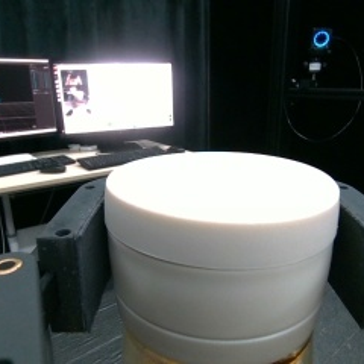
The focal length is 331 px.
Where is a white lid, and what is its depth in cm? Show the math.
Pixel: (221, 199)
Edges: (105, 210), (337, 210)
Span in pixels = 337 - 105 = 232 px
True span ≈ 5.0 cm
Depth = focal length · true span / span in pixels = 331 · 5.0 / 232 = 7.1 cm
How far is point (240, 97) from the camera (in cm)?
127.8
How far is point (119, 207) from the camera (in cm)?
6.9
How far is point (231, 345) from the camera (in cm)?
6.6
